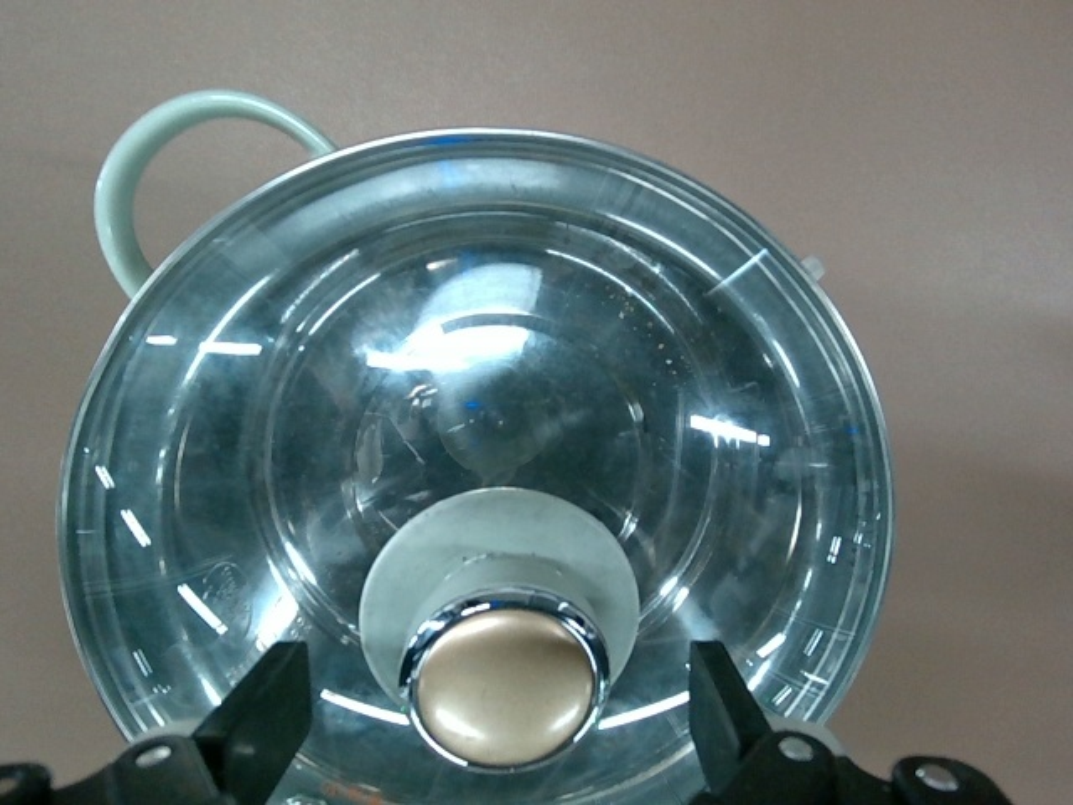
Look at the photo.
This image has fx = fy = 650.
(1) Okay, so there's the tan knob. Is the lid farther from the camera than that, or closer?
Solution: Farther
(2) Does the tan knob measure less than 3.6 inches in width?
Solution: Yep
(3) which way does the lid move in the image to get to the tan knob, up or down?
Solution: Down
